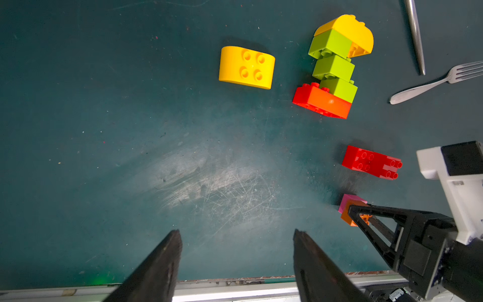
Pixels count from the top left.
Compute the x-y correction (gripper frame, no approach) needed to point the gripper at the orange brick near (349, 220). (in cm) Go 17.1 centimeters to the right and 12.6 centimeters down.
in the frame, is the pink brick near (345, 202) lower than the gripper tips No.
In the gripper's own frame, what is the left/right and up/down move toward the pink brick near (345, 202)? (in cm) The sideways and vertical offset from the gripper's axis to the pink brick near (345, 202) is 17.5 centimeters to the right and 11.5 centimeters down.
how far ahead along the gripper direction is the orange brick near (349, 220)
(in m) Roughly 0.122 meters ahead of the tips.
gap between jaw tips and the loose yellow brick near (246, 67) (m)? roughly 0.152 meters
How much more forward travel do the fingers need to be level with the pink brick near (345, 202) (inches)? Approximately 5.8 inches.
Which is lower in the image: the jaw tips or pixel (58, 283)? In the image, pixel (58, 283) appears lower than the jaw tips.
